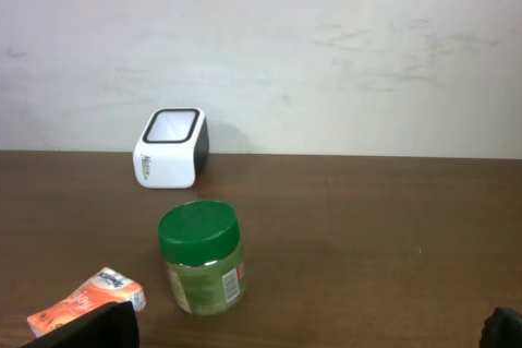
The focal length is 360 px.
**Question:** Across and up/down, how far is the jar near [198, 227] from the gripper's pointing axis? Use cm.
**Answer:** The in-plane displacement from the gripper axis to the jar near [198, 227] amounts to 8.7 cm left and 7.3 cm down.

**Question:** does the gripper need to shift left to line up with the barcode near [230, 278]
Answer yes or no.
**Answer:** yes

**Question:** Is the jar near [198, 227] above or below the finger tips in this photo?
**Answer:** The jar near [198, 227] appears above the finger tips in the photo.

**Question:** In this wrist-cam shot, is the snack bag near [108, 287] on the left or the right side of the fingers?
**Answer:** Hmm, left.

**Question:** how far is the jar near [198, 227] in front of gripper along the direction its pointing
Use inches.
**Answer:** Something like 7.1 in.

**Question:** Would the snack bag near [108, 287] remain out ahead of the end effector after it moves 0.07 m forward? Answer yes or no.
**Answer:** yes

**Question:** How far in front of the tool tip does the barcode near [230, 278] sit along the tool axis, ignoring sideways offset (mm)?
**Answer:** Approximately 174 mm.

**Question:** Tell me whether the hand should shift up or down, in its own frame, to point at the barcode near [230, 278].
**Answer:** In the tool frame, pointing straight at the barcode near [230, 278] requires the gripper to move down.

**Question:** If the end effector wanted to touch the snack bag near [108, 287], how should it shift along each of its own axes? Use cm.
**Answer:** Shift 17.1 cm left, 12.9 cm down and 17.2 cm forward.

